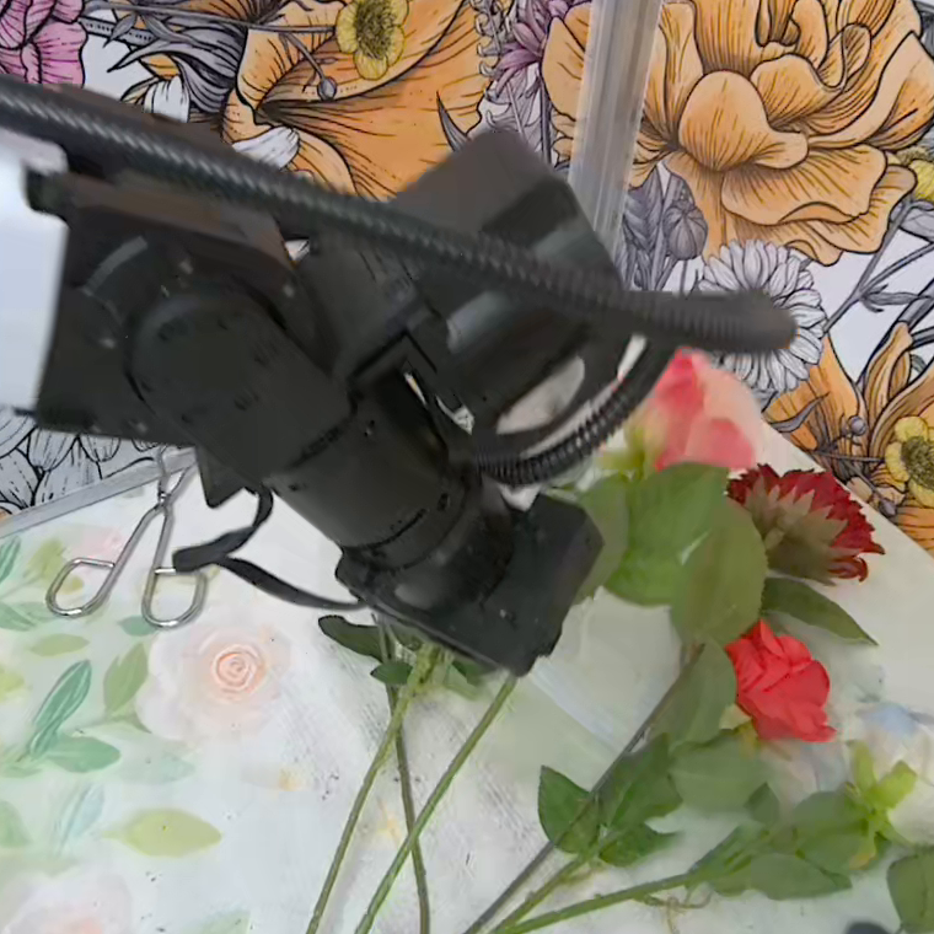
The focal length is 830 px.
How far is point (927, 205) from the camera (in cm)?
52.2
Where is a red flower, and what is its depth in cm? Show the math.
Pixel: (784, 685)
Endpoints: (737, 691), (828, 675)
Apparent size = sqrt((828 - 737)^2 + (691 - 675)^2) = 92 px
True size ≈ 5.0 cm
Distance from the camera = focal length * true size / apparent size = 830 * 5.0 / 92 = 45.1 cm
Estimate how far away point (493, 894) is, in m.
0.426
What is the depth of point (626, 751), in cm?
47.3
